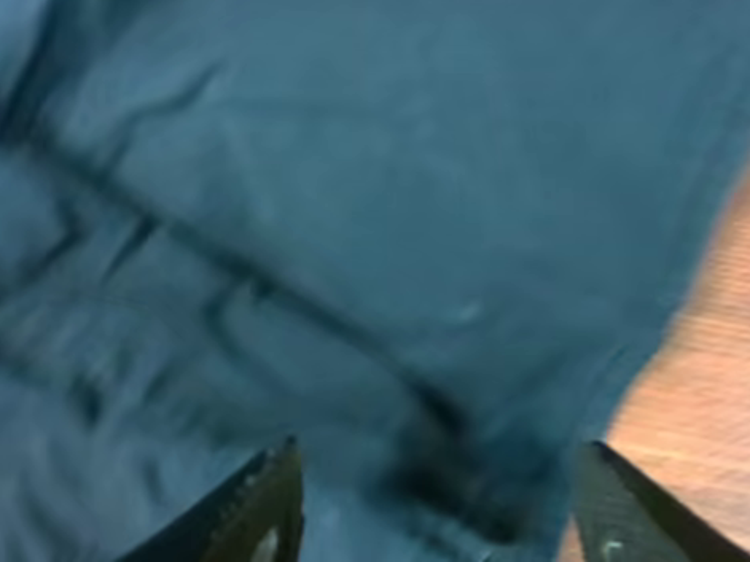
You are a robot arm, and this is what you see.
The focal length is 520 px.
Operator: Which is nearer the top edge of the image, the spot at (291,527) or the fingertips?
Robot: the fingertips
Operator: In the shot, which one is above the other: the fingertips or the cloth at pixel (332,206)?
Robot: the cloth at pixel (332,206)
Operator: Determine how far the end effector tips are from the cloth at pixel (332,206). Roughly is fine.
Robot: 11 cm
